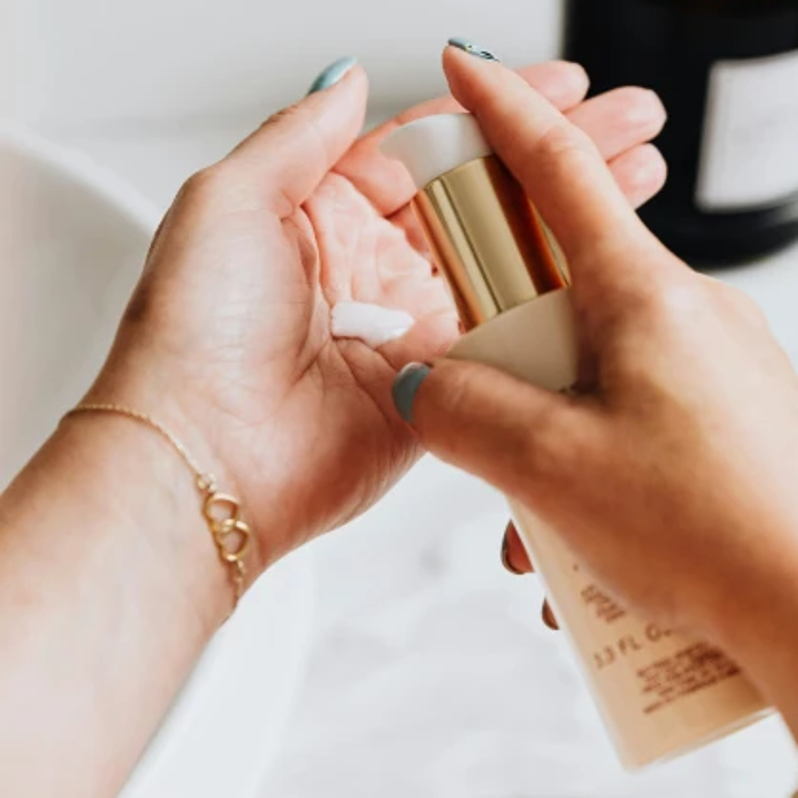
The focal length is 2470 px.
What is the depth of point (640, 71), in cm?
67.5
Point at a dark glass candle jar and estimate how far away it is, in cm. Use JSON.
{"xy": [728, 42], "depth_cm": 65.4}
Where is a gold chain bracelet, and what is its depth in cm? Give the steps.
Location: (210, 504)
Edge pixels: (119, 403), (245, 587)
Span in pixels = √((245 - 119)² + (587 - 403)²) = 223 px
True span ≈ 5.1 cm
Depth = focal length · true span / span in pixels = 2470 · 5.1 / 223 = 56.5 cm
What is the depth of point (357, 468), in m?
0.592
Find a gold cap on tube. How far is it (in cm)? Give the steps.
Location: (476, 218)
Edge pixels: (420, 119), (522, 304)
Span in pixels = √((522 - 420)² + (304 - 119)²) = 211 px
True span ≈ 4.5 cm
Depth = focal length · true span / span in pixels = 2470 · 4.5 / 211 = 52.7 cm
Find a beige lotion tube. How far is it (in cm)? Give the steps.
Location: (543, 354)
Edge pixels: (434, 119), (674, 755)
Span in pixels = √((674 - 434)² + (755 - 119)²) = 680 px
True span ≈ 14.2 cm
Depth = focal length · true span / span in pixels = 2470 · 14.2 / 680 = 51.6 cm
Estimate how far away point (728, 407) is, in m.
0.482
